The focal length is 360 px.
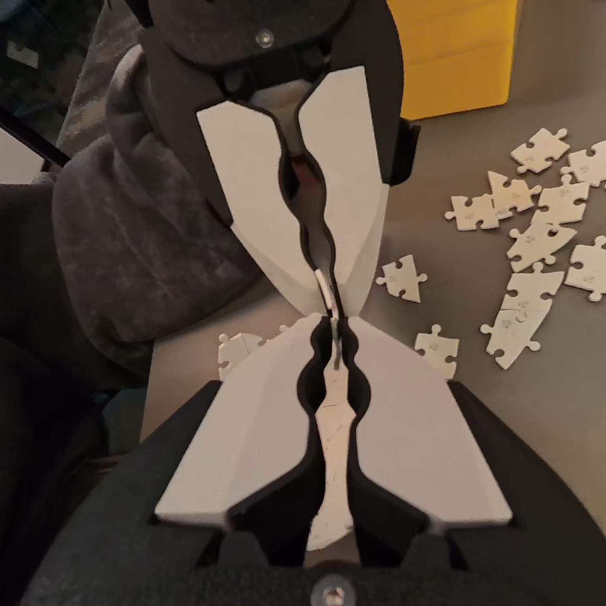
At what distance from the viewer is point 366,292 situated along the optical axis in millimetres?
146

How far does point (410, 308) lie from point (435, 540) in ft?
0.68

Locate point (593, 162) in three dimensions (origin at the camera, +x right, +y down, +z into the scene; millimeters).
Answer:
(189, -89, 229)

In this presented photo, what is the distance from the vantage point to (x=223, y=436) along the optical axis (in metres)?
0.08

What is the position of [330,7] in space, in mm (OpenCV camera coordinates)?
(11, -98, 136)

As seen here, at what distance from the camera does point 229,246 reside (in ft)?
0.96

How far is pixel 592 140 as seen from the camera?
0.24 metres

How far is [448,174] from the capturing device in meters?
0.28

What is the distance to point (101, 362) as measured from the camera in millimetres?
412

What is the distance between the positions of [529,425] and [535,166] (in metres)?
0.18

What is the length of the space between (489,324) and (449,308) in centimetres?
2.7

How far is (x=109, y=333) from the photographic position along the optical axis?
0.36 m

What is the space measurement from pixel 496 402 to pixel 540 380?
28mm

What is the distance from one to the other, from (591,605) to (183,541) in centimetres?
6.3

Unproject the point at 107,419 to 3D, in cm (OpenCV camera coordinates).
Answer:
(-23.7, 14.8, 45.4)

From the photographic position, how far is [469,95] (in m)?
0.29

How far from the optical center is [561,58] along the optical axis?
0.918ft
